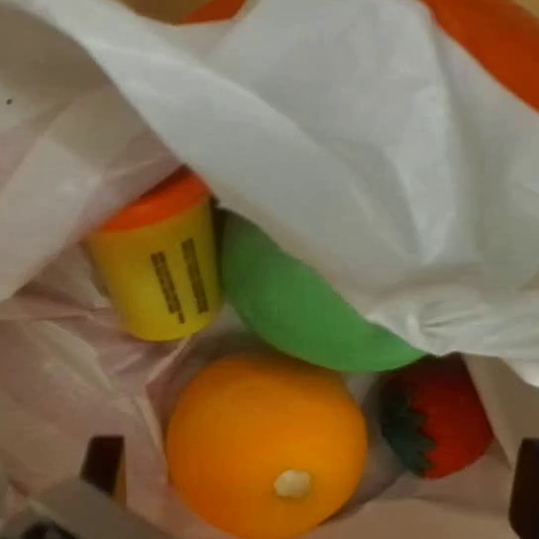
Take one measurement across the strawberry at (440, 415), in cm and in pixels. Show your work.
Physical size ≈ 4.1 cm
Edge pixels: (384, 439), (479, 399)
Size in the image = √((479 - 384)² + (439 - 399)²) = 103 px
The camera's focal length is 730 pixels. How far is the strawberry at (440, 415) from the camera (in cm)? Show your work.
Depth = focal length · physical size / size in the image = 730 · 4.1 / 103 = 29.1 cm
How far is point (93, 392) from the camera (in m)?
0.283
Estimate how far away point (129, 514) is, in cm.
11.3
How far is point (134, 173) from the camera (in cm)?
19.1
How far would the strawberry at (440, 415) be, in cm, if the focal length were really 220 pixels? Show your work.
Depth = focal length · physical size / size in the image = 220 · 4.1 / 103 = 8.8 cm
